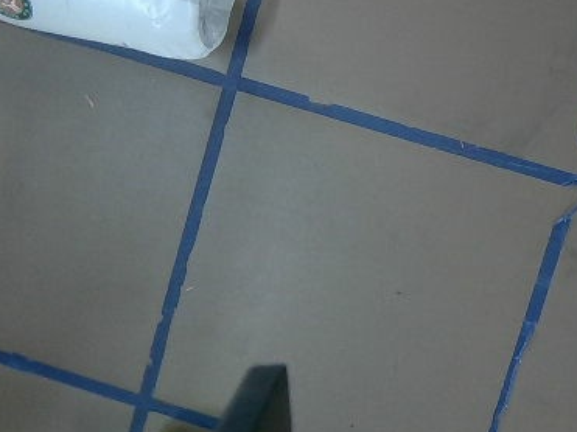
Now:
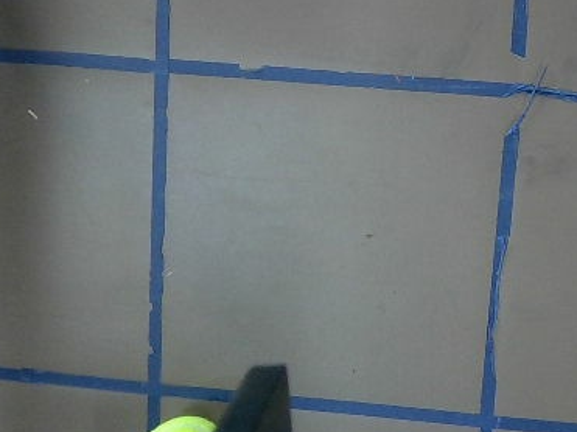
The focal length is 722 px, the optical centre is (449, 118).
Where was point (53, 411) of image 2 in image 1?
[34, 403]
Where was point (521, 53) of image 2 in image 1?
out of view
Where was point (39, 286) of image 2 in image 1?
[52, 274]
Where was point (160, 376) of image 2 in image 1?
[153, 390]
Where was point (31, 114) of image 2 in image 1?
[88, 100]
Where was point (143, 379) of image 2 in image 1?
[135, 390]
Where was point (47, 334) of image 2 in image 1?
[47, 324]
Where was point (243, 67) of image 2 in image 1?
[312, 101]
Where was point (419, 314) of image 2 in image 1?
[430, 382]
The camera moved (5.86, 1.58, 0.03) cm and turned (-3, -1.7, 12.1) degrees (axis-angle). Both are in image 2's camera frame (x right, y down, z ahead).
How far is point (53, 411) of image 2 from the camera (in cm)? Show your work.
In image 1: (34, 403)
Lens distortion: small
Corrected for the turn = (34, 403) rotated by (3, 1.7, -12.1) degrees = (132, 431)
Parallax in x = 132 − 53 = 79 px
Pixels from centre = 132 − 449 = -317 px
Depth = (focal length × move right − pixels from centre × move ahead) ÷ parallax = (722 × 5.86 − (-317) × 0.03) ÷ 79 = (4230.92 − (-9.51)) ÷ 79 = 4240.43 ÷ 79 = 53.7 cm
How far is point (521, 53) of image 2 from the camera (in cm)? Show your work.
In image 1: out of view, so can't triangulate
Depth by eye ≈ 48.3 cm
